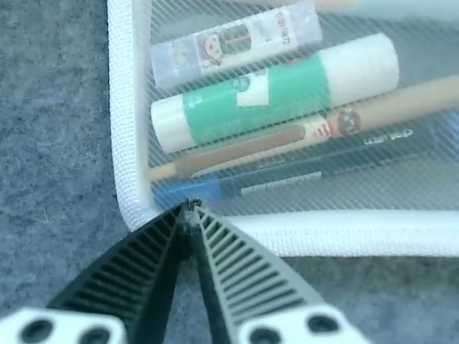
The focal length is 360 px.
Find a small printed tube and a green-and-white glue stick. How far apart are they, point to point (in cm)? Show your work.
Small printed tube: pixel (275, 31), depth ≈ 14.2 cm
Green-and-white glue stick: pixel (354, 71), depth ≈ 13.3 cm
Offset across the image ≈ 3.2 cm
Depth offset = 14.2 - 13.3 = 0.9 cm
Distance = √(offset across the image² + depth offset²) = √(3.2² + 0.9²) = 3.3 cm
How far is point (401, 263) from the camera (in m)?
0.127
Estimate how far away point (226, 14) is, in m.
0.150
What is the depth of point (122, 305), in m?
0.086
